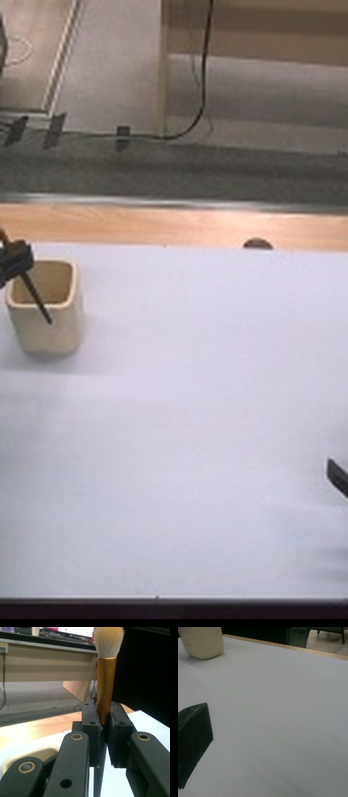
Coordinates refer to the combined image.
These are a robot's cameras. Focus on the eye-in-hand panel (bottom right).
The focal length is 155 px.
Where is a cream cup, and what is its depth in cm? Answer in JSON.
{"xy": [200, 640], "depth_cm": 35.6}
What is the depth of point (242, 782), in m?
0.141
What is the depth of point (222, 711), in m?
0.224
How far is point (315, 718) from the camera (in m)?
0.209
